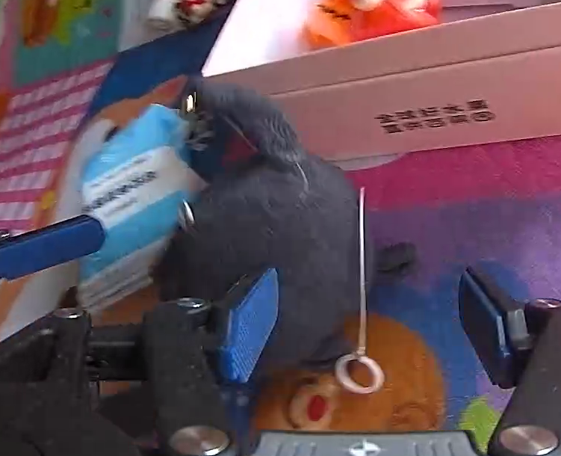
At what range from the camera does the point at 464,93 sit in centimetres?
19.8

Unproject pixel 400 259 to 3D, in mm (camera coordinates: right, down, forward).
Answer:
(48, 13, 223)

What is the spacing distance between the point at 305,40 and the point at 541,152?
0.527 ft

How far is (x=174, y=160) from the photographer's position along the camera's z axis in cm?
28.4

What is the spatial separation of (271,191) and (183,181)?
11.0 centimetres

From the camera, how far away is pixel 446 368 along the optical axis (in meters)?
0.191

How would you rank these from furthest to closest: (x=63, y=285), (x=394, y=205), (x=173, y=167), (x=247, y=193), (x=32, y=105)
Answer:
(x=32, y=105)
(x=63, y=285)
(x=173, y=167)
(x=394, y=205)
(x=247, y=193)

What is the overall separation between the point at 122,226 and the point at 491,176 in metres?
0.178

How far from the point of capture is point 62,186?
1.393 ft

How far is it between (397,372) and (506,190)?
0.084 meters

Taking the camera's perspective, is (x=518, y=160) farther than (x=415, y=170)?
No

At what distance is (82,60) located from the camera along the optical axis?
1.758 feet

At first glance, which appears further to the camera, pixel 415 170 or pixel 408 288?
pixel 415 170

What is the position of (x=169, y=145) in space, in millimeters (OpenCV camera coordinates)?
(-61, -43, 297)

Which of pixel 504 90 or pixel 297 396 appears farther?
pixel 297 396

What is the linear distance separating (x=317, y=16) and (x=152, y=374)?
255 mm

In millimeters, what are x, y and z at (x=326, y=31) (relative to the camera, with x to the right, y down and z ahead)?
(23, -103, 280)

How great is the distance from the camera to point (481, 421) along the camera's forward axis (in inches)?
6.82

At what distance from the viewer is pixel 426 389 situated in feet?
0.628

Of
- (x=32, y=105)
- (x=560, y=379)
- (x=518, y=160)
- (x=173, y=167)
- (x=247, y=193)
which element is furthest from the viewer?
(x=32, y=105)

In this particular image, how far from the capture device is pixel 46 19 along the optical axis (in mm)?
572

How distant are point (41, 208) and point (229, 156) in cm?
20.2

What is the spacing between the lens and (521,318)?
0.097 metres
